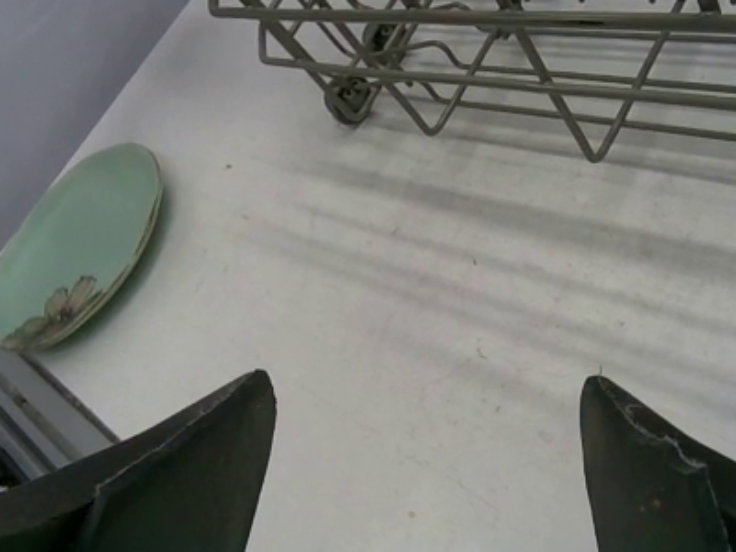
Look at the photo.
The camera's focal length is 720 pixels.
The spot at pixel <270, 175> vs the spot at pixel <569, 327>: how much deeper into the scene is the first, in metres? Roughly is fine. 0.21
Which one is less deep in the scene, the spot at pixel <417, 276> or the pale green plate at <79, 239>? spot at pixel <417, 276>
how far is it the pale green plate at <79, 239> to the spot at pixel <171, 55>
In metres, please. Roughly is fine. 0.22
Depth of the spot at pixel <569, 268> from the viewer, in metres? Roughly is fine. 0.36
